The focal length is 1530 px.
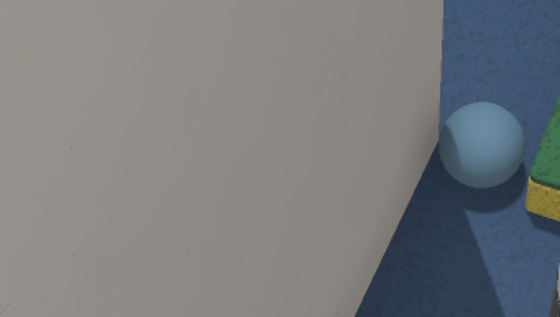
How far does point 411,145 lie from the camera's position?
2.194 feet

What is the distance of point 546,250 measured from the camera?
2.264 feet

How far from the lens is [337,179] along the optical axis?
0.564 meters

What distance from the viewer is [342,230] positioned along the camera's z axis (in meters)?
0.600
